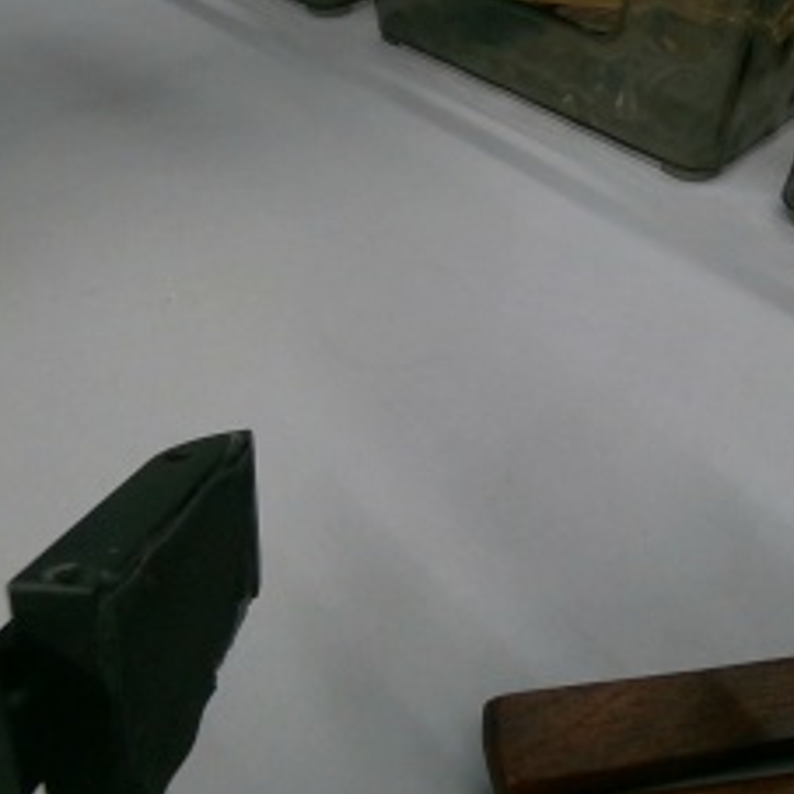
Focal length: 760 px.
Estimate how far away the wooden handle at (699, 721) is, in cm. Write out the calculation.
Real size ≈ 1.4 cm
Opposite edges: (693, 674), (706, 771)
Size in the image = √((706 - 693)² + (771 - 674)²) = 98 px
Depth = focal length × real size / size in the image = 760 × 1.4 / 98 = 10.9 cm
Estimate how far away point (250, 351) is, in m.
0.184
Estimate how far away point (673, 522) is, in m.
0.149
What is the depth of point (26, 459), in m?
0.165
